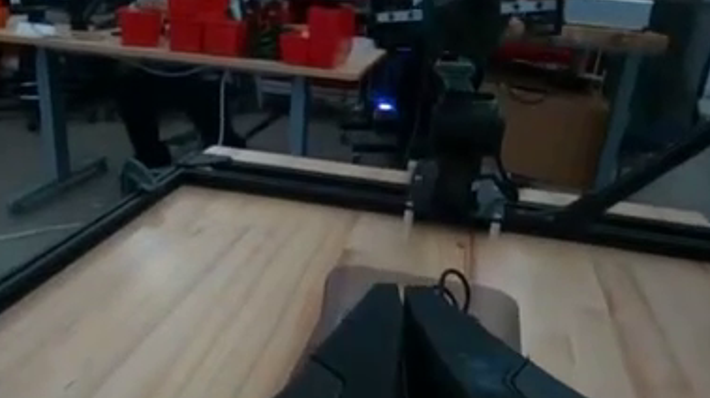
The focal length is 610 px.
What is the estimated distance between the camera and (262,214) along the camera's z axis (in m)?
0.753

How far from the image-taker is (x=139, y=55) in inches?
92.56

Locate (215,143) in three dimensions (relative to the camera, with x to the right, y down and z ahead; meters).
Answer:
(-0.746, -0.293, 3.252)

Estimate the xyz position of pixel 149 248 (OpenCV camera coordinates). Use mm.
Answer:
(-219, 53, 647)

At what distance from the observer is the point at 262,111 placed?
372.6 cm

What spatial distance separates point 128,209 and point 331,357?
2.243 ft

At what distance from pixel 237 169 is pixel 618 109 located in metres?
1.948

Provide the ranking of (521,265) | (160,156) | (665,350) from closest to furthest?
1. (665,350)
2. (521,265)
3. (160,156)

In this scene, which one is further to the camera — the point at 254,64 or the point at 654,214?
the point at 254,64

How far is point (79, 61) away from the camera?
11.932 feet

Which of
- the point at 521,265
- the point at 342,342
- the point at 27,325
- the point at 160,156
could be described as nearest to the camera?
the point at 342,342

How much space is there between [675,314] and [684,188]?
115.37 inches

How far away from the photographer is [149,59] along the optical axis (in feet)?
7.742

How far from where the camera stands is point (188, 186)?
0.822 m

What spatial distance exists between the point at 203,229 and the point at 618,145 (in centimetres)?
211.1

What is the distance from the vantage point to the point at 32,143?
3.736 m

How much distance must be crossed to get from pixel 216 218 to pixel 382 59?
2.021 m

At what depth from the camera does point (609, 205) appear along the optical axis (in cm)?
73.5

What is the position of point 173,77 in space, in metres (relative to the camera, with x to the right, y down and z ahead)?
(-0.916, -0.610, 3.084)

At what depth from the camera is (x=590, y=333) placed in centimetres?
55.8

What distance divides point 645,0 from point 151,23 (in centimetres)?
186.5

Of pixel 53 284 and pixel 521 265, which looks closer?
pixel 53 284

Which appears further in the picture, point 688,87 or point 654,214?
point 688,87
